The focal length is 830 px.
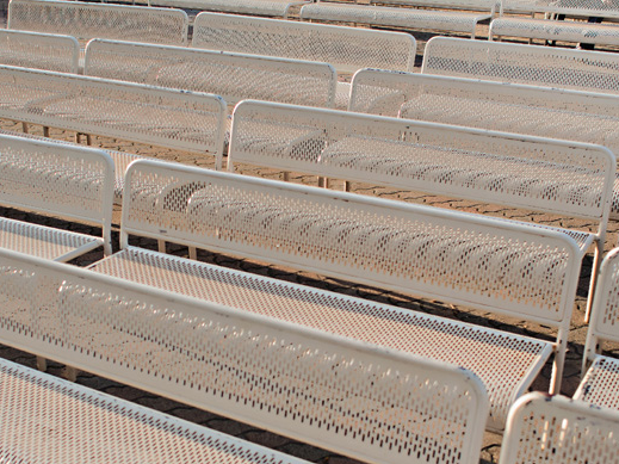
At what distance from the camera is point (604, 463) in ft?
6.61

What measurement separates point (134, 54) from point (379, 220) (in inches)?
129

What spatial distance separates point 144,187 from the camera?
3712 millimetres

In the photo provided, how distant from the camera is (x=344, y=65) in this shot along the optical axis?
666 cm

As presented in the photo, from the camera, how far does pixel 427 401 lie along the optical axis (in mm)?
2239

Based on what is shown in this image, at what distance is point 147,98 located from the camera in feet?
16.3

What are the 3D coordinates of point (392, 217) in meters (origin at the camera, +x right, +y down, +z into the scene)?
(0.33, -0.05, 3.31)

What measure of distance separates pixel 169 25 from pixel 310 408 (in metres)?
5.30

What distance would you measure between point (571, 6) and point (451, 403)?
7002 mm

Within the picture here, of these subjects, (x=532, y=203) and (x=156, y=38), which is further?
(x=156, y=38)

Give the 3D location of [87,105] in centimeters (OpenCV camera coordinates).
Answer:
(-142, -80, 528)

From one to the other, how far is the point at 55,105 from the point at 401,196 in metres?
2.33

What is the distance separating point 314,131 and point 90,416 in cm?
258

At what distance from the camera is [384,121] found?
4449mm

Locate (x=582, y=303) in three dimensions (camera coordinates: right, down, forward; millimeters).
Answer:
(1347, 357, 4147)

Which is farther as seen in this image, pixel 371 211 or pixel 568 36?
pixel 568 36

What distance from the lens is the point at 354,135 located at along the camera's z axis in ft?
14.9

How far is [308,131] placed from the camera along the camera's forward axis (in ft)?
15.6

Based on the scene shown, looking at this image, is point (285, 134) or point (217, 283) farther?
point (285, 134)

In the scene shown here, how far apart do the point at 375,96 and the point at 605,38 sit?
3523 millimetres

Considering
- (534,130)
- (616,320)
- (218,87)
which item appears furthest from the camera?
(218,87)

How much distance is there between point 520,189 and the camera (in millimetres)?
4141

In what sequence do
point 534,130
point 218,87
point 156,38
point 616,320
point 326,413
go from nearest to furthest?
point 326,413, point 616,320, point 534,130, point 218,87, point 156,38
